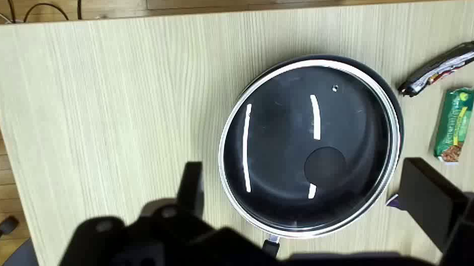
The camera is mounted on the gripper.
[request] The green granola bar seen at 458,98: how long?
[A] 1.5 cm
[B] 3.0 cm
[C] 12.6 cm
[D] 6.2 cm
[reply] C
